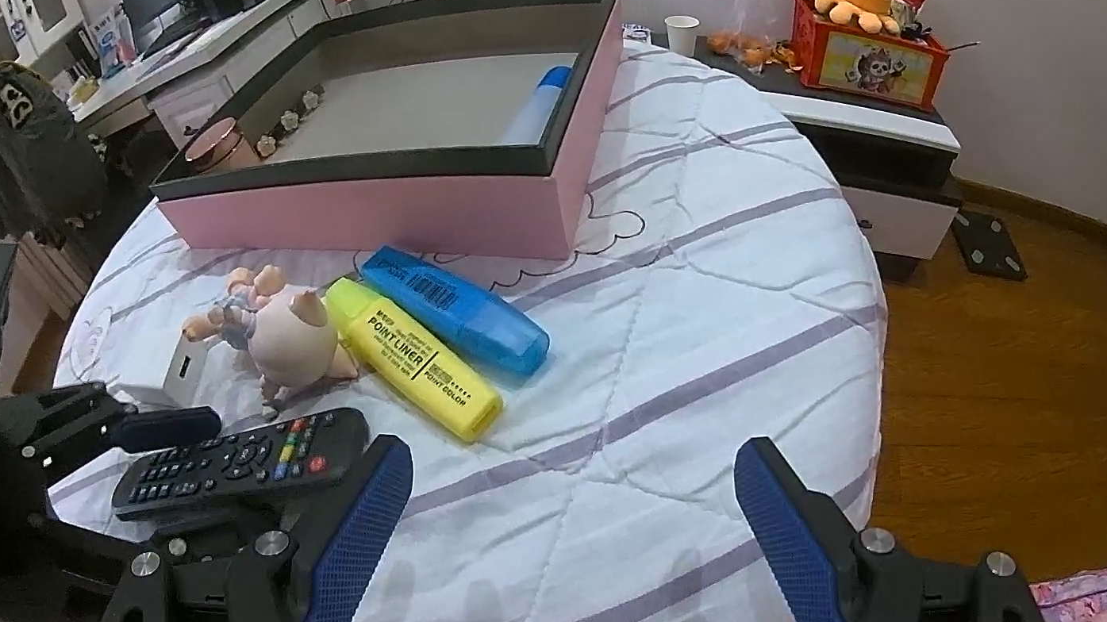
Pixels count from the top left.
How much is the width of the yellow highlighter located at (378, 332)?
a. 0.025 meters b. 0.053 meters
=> a.
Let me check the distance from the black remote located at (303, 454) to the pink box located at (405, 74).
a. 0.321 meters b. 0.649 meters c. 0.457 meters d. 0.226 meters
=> a.
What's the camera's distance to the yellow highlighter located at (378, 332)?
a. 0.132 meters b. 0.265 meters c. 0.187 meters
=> c.
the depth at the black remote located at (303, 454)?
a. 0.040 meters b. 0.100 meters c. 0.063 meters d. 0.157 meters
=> d.
